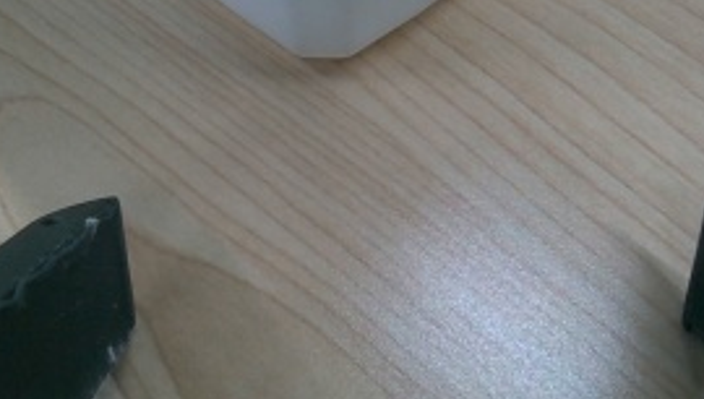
More than 72 mm between the camera and the spot at pixel column 280, row 181? Yes or no? Yes.
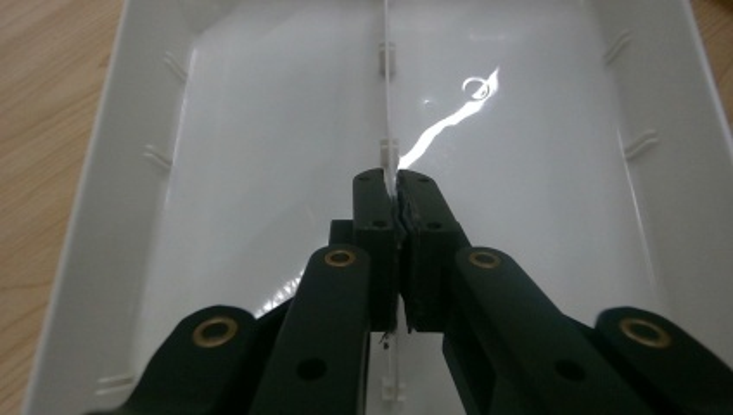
More than 70 mm between the camera and the spot at pixel column 407, row 90? Yes or no? Yes.
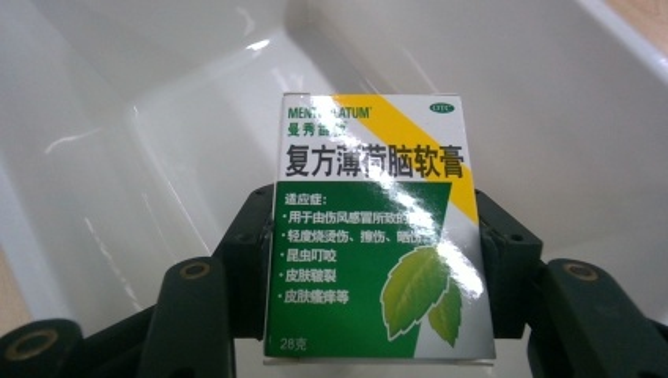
More than 200 mm between the camera and the spot at pixel column 481, row 243? Yes or no? No.
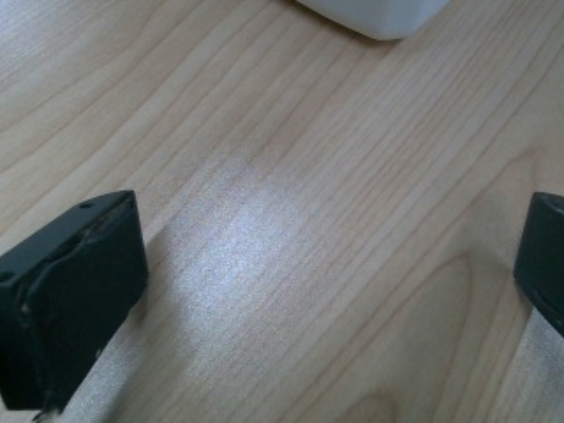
More than 70 mm between the camera and the spot at pixel column 311, row 71? Yes or no? Yes.
